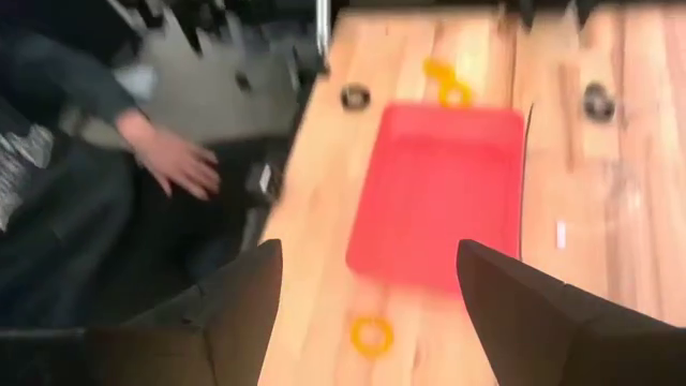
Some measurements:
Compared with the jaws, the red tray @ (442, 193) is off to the right.
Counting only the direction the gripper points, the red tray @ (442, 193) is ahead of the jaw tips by 14.3in.
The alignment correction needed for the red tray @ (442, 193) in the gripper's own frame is 5.3in to the right and 4.5in down.
